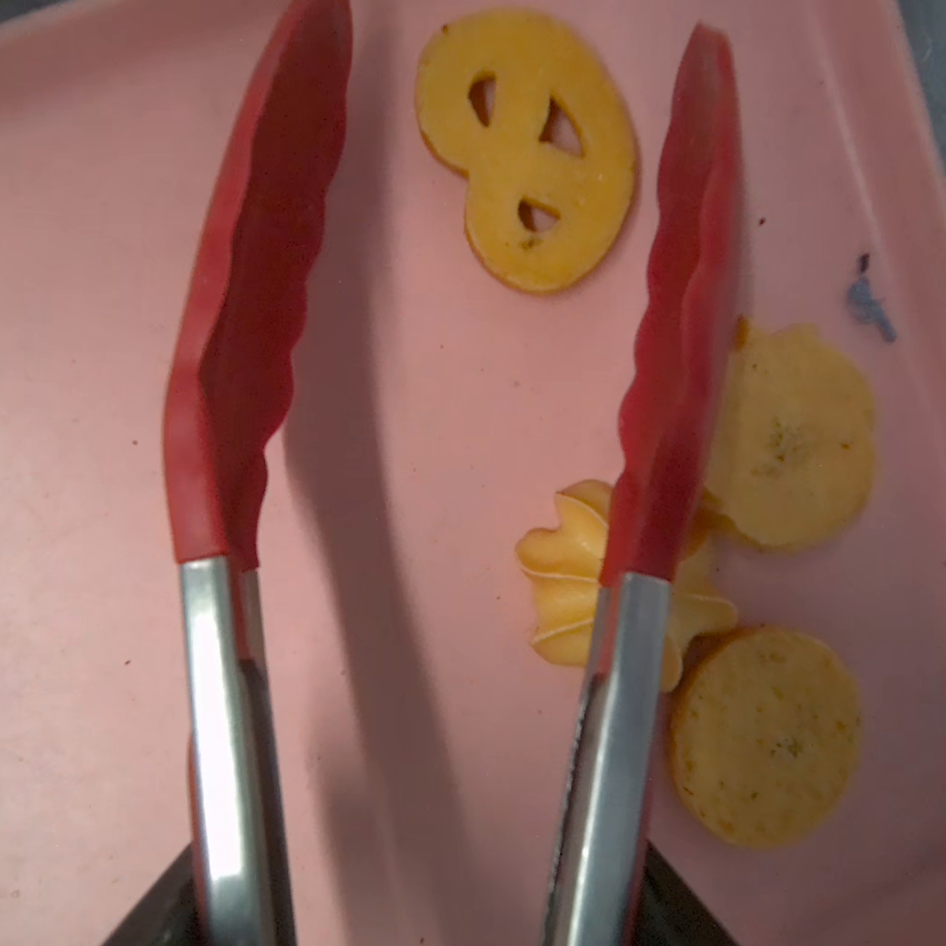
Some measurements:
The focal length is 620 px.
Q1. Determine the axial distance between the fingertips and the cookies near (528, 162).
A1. About 0.070 m.

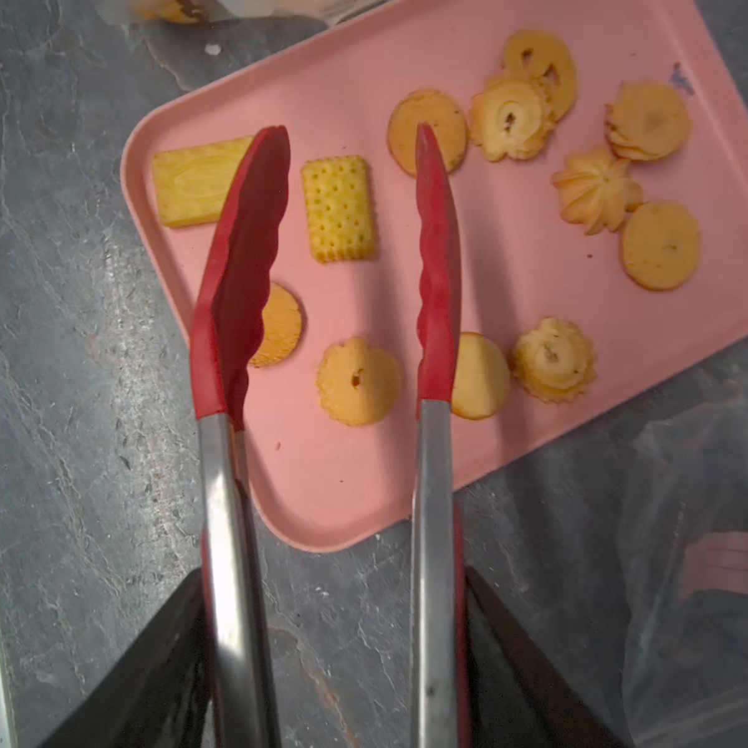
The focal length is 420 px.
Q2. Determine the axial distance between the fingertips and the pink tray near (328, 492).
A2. About 0.098 m.

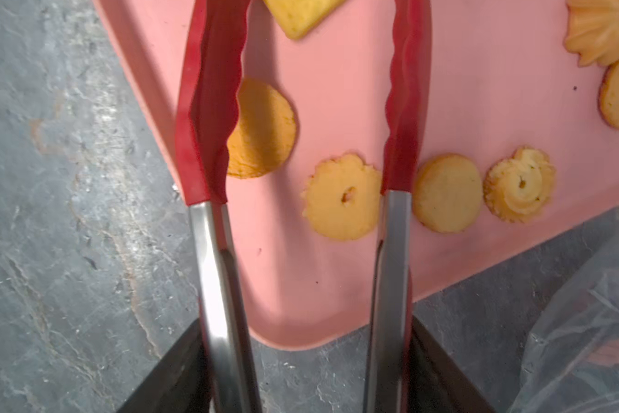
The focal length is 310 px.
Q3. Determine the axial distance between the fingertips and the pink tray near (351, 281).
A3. About 0.061 m.

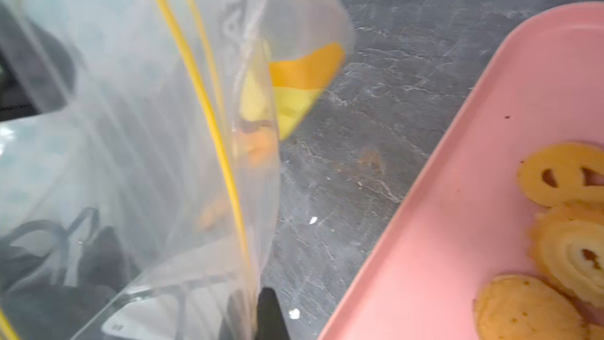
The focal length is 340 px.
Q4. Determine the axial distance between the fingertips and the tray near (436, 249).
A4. About 0.080 m.

